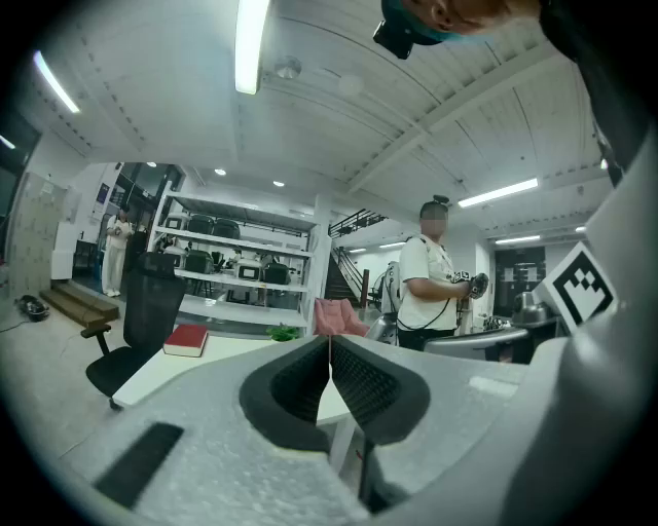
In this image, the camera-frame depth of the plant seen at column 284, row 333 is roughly 28 inches.
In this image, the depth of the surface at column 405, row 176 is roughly 87 inches.
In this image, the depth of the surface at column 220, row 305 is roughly 68 inches.
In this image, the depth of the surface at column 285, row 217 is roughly 71 inches.
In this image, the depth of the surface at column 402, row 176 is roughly 88 inches.
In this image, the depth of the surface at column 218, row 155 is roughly 74 inches.
